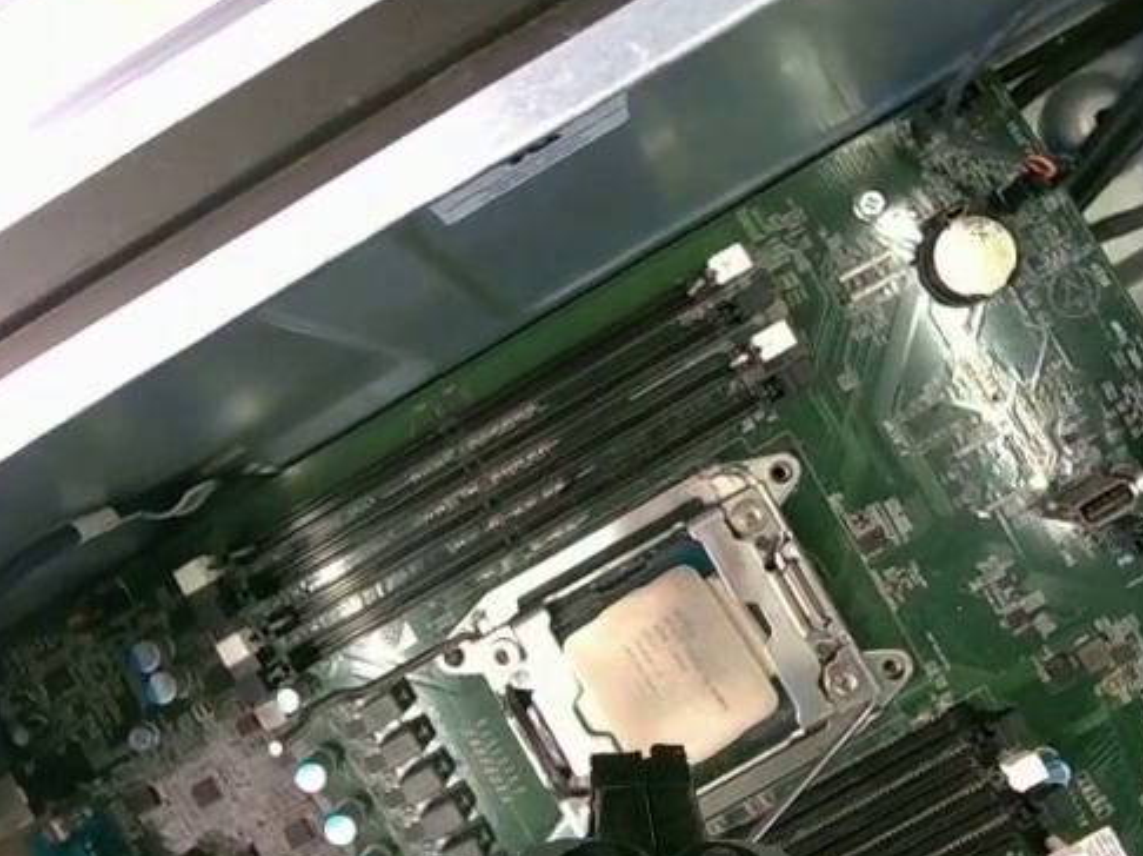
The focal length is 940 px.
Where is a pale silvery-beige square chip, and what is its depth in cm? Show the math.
Location: (669, 671)
Opposite edges: (590, 725), (743, 628)
Span in the image = sqrt((743 - 590)**2 + (725 - 628)**2) = 181 px
Actual span ~ 4.4 cm
Depth = focal length * actual span / span in the image = 940 * 4.4 / 181 = 22.9 cm
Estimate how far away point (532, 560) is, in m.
0.234
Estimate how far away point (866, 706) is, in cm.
22.6
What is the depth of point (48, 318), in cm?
8.8
